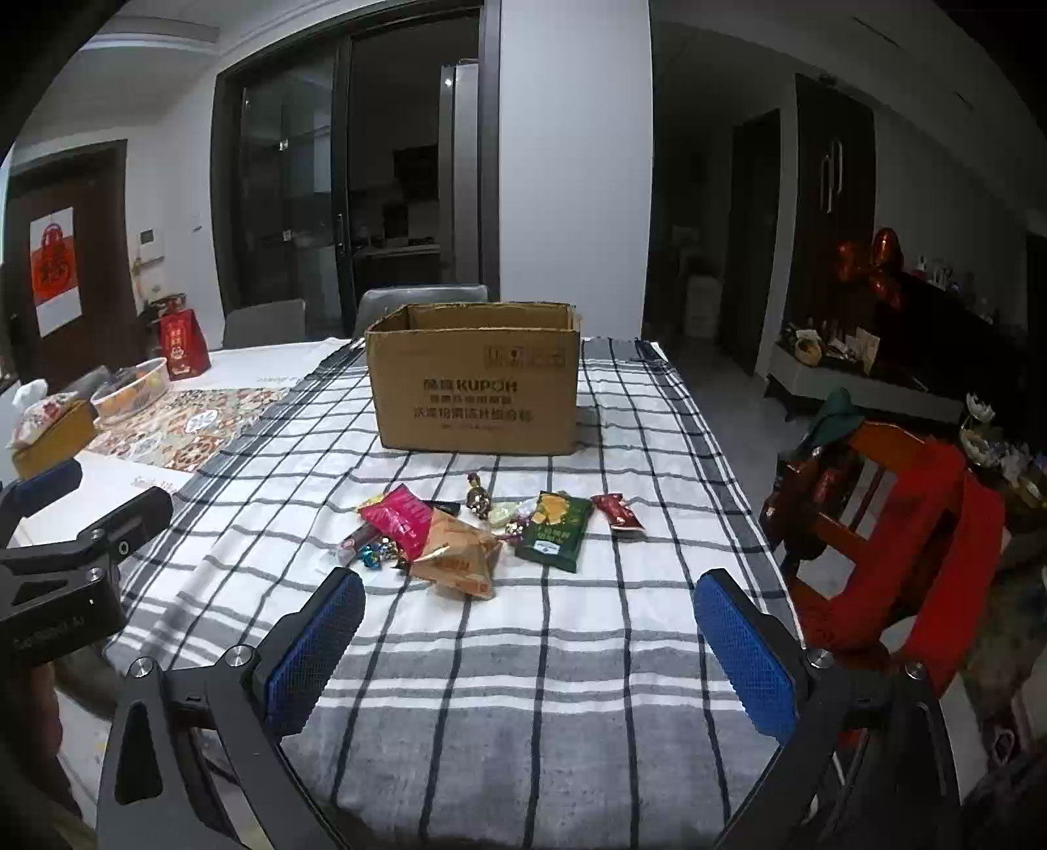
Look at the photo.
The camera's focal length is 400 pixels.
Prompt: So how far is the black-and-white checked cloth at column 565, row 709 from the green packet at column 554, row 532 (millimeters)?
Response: around 156 millimetres

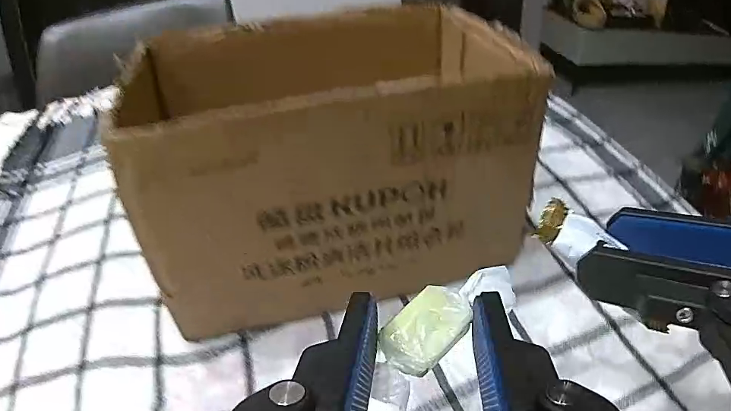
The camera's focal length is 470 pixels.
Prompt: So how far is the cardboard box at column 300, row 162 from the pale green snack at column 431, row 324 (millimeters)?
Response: around 118 millimetres

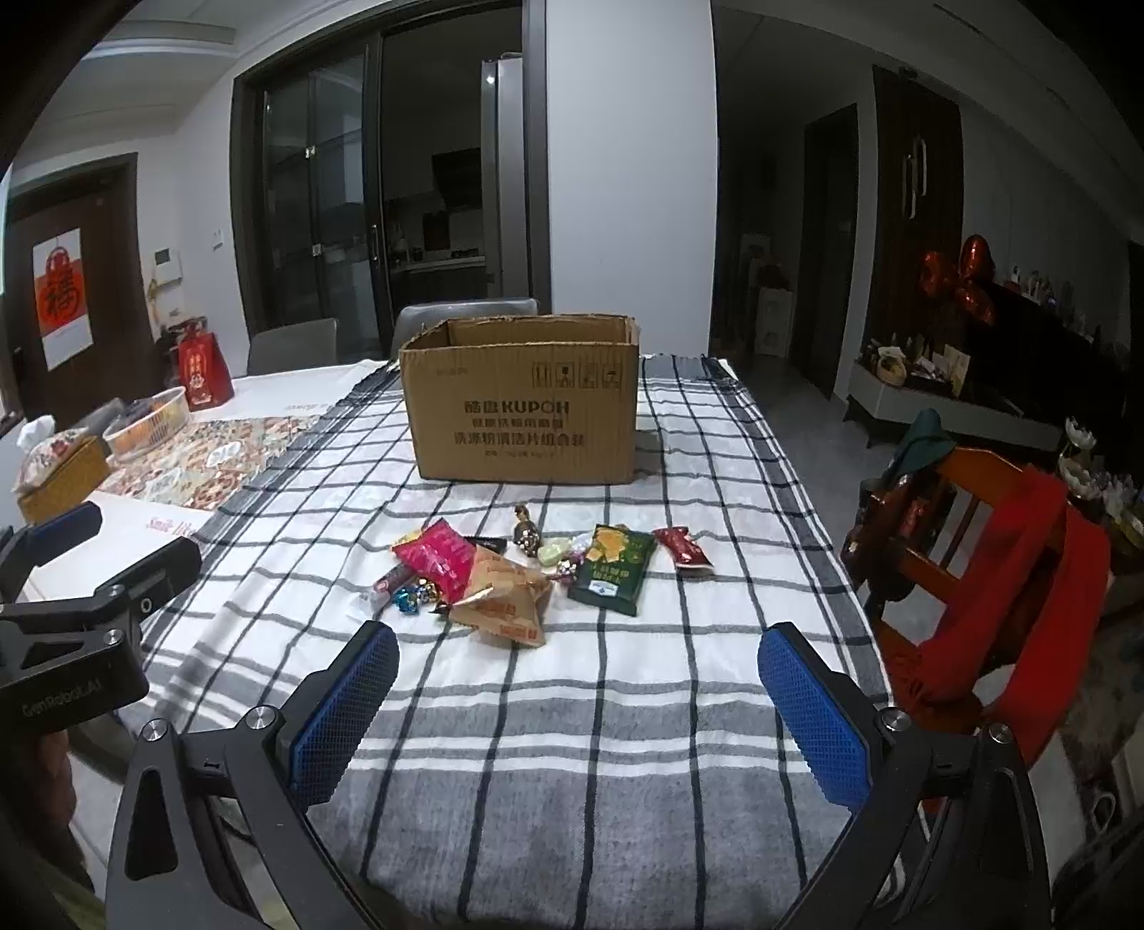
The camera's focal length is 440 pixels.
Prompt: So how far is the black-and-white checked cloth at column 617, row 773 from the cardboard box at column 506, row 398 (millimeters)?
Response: around 325 millimetres

